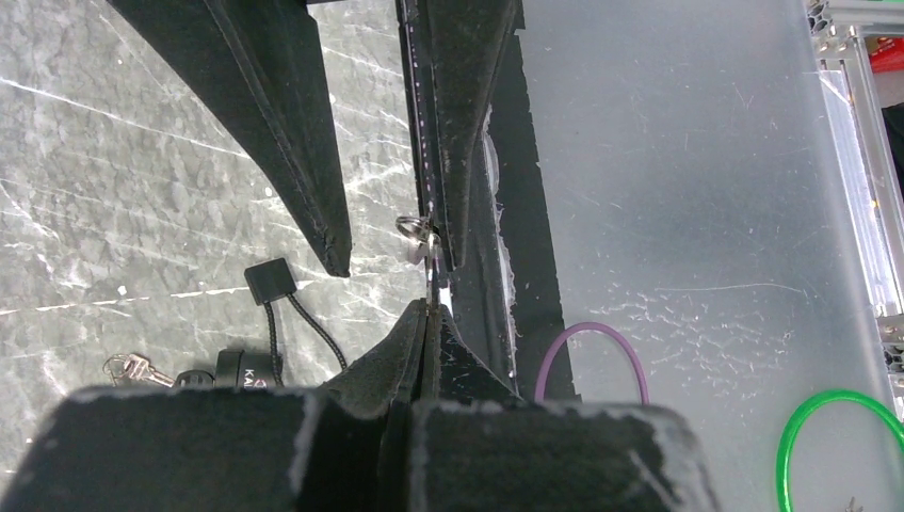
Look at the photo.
Q1. How far ahead of the fingertips, along the approach axis, is the thin silver key at column 140, row 370, in mm? A rough figure will do. Return JSON.
A1. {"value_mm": 81}

Q2. If the gripper were to line up with the thin silver key at column 140, row 370, would it shift left or right? Return JSON.
A2. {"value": "left"}

